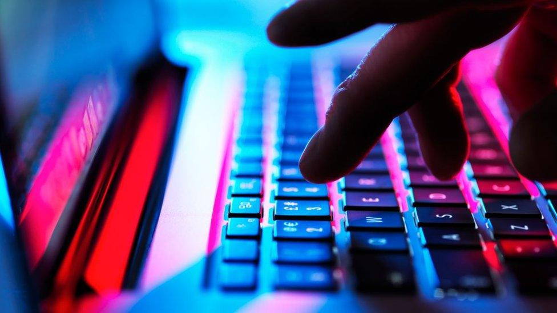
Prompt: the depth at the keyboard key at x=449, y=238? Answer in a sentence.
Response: The estimated depth of the keyboard key at x=449, y=238 from the camera is 199mm.

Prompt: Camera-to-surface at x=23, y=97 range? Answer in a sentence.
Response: The camera is separated from the surface at x=23, y=97 by 190mm.

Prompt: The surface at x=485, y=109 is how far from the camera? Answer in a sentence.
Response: The surface at x=485, y=109 is at a depth of 280mm.

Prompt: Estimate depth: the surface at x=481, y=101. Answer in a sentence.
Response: The z-distance from the camera to the surface at x=481, y=101 is 286mm.

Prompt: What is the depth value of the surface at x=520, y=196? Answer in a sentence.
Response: From where the picture was taken, the surface at x=520, y=196 is about 218mm away.

